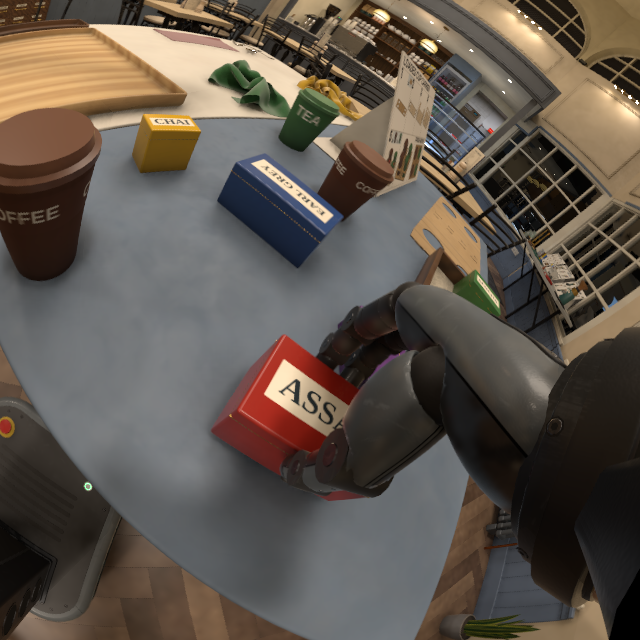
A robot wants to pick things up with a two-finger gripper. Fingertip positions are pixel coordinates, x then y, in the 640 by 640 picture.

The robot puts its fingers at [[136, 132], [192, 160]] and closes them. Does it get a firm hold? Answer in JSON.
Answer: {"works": true}

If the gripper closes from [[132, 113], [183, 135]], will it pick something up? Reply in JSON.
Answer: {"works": false, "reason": "finger_hits_object"}

